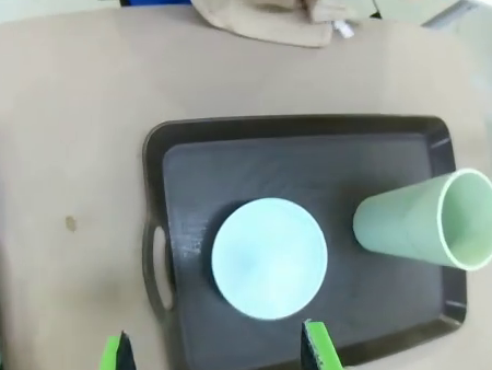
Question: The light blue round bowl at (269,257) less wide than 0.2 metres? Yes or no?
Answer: yes

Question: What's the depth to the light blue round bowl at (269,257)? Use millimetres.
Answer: about 375 millimetres

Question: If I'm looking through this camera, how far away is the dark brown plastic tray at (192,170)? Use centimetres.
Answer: about 41.0 centimetres

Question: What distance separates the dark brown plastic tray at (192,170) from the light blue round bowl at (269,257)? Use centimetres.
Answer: about 12.3 centimetres

